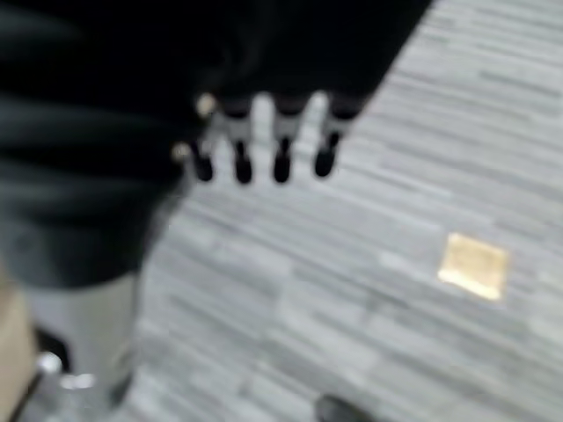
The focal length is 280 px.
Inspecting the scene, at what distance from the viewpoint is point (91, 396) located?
153mm

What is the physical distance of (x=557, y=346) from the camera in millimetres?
468

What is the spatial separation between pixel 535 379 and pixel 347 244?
37.4 cm

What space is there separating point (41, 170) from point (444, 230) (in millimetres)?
643

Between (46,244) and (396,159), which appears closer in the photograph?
(46,244)

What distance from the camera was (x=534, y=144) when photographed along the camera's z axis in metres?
0.61

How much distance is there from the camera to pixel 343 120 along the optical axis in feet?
0.35

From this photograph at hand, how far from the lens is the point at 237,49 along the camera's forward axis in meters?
0.06

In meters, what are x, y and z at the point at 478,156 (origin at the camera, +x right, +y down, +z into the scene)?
(0.467, -0.150, 0.617)

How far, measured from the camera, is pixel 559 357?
18.20 inches

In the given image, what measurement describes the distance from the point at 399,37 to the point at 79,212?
9.6cm

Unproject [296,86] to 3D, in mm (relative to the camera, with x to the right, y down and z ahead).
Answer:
(8, -40, 81)

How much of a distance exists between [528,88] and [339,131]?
2.865ft

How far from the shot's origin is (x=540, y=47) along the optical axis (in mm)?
713

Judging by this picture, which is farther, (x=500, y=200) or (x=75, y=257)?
(x=500, y=200)

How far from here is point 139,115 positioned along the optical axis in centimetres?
6.1

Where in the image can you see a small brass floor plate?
(475, 264)
